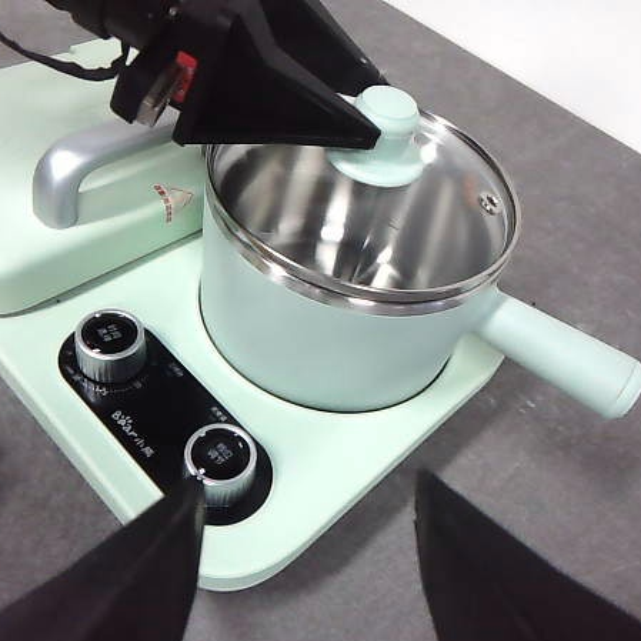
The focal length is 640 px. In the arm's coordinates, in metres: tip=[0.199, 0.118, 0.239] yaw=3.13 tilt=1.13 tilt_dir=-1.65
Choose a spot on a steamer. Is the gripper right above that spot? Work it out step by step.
Steamer: pixel (326, 329)
Going straight down, the gripper lands: below the image
Gap right in the image ≈ 0.021 m
Gap up in the image ≈ 0.136 m
Image right, in the arm's axes = (cos(yaw), sin(yaw)) = (cos(3.13), sin(3.13)) = (-1.000, 0.012)
Image up, in the arm's axes = (-sin(yaw), cos(yaw)) = (-0.012, -1.000)
Move = gap right · image right + gap up · image up = 0.021 · (-1.000, 0.012) + 0.136 · (-0.012, -1.000) = (-0.023, -0.136) m
New position = tip + move = (0.199, 0.118) + (-0.023, -0.136) = (0.176, -0.018) m
Length of the move = √((-0.023)² + (-0.136)²) = 0.138 m
Lined up (within 0.02 m)? 0.138 ≥ 0.02, so no
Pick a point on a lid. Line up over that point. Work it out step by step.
Lid: pixel (447, 179)
Going straight down, the gripper lands: below the image
Gap right in the image ≈ 0.082 m
Gap up in the image ≈ 0.231 m
Image right, in the arm's axes = (cos(yaw), sin(yaw)) = (cos(3.13), sin(3.13)) = (-1.000, 0.012)
Image up, in the arm's axes = (-sin(yaw), cos(yaw)) = (-0.012, -1.000)
Move = gap right · image right + gap up · image up = 0.082 · (-1.000, 0.012) + 0.231 · (-0.012, -1.000) = (-0.085, -0.230) m
New position = tip + move = (0.199, 0.118) + (-0.085, -0.230) = (0.114, -0.112) m
Length of the move = √((-0.085)² + (-0.230)²) = 0.245 m
Lined up already (within 0.02 m)? 0.245 ≥ 0.02, so no
